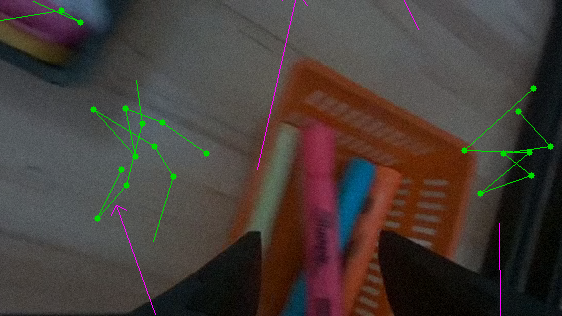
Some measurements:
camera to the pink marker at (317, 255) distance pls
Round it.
17 cm
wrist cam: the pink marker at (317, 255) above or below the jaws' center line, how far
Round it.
4 cm down
